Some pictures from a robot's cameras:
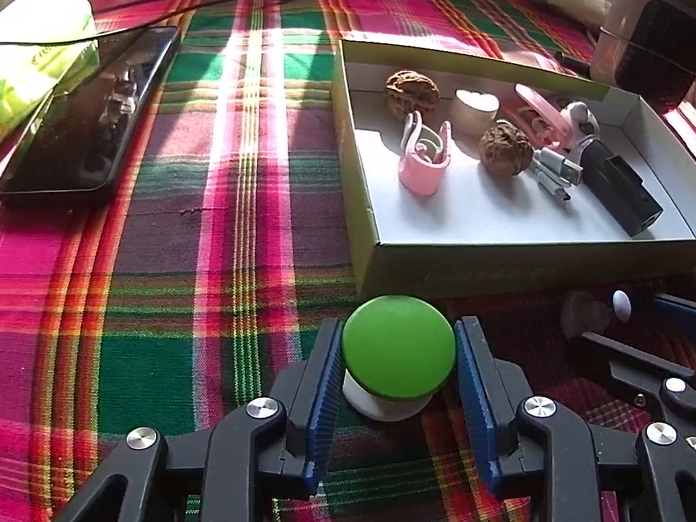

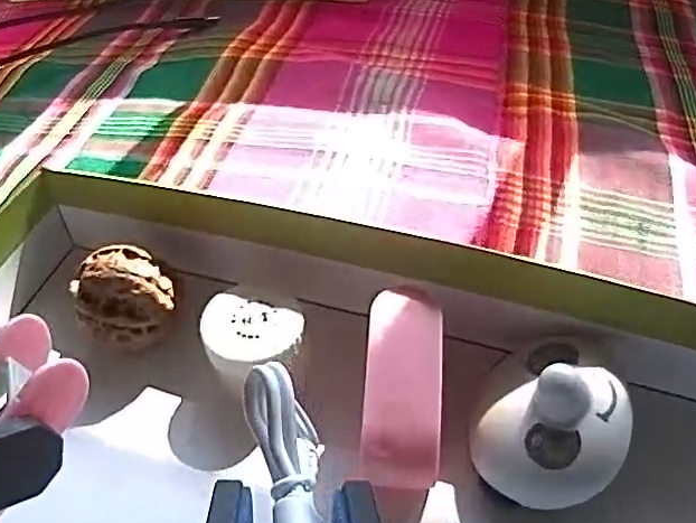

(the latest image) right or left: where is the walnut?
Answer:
left
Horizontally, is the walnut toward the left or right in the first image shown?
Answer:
right
